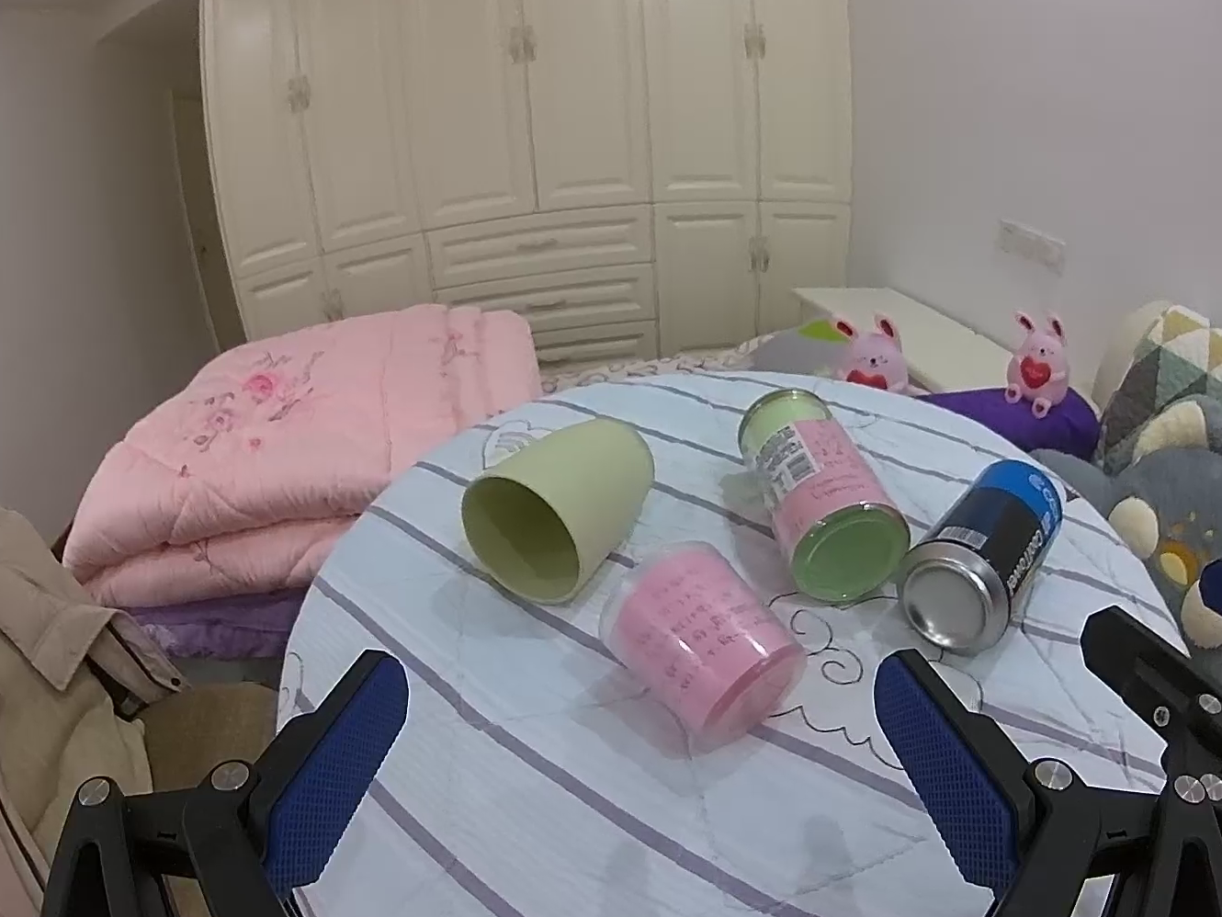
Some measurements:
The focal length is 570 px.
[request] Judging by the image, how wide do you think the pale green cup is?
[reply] 71 mm
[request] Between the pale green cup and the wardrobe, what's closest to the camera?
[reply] The pale green cup
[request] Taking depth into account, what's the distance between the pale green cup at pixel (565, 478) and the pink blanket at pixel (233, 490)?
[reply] 709 mm
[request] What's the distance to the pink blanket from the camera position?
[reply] 696 mm
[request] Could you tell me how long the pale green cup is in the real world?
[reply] 118 mm
